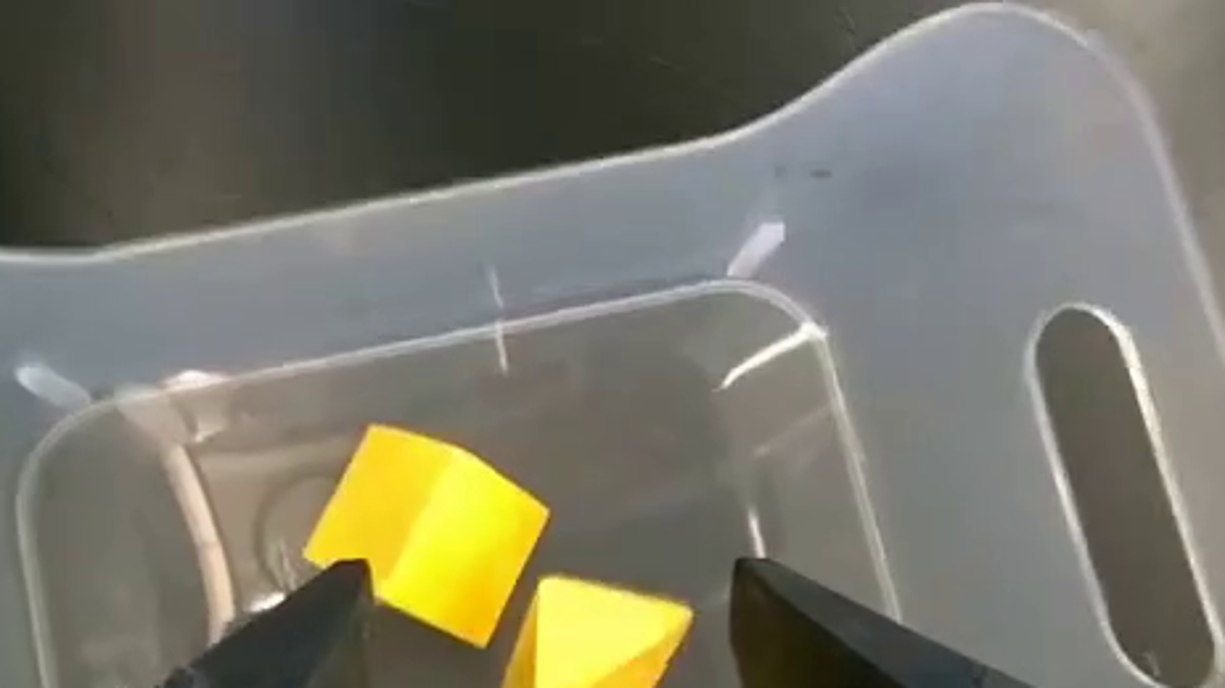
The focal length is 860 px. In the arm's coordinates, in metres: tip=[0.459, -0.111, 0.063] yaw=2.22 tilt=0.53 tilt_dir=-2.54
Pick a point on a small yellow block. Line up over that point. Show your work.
Small yellow block: pixel (432, 517)
Spot straight below the gripper: (530, 604)
Offset right in the picture ~ -0.020 m
Offset up in the picture ~ 0.017 m
Picture right, in the arm's axes = (cos(yaw), sin(yaw)) = (cos(2.22), sin(2.22)) = (-0.605, 0.797)
Picture up, in the arm's axes = (-sin(yaw), cos(yaw)) = (-0.797, -0.605)
Move = offset right * picture right + offset up * picture up = -0.020 * (-0.605, 0.797) + 0.017 * (-0.797, -0.605) = (-0.001, -0.026) m
Target = tip + move = (0.459, -0.111) + (-0.001, -0.026) = (0.458, -0.137) m
Distance to move = sqrt((-0.001)**2 + (-0.026)**2) = 0.026 m
Lined up before moving (within 0.02 m)? 0.026 >= 0.02, so no
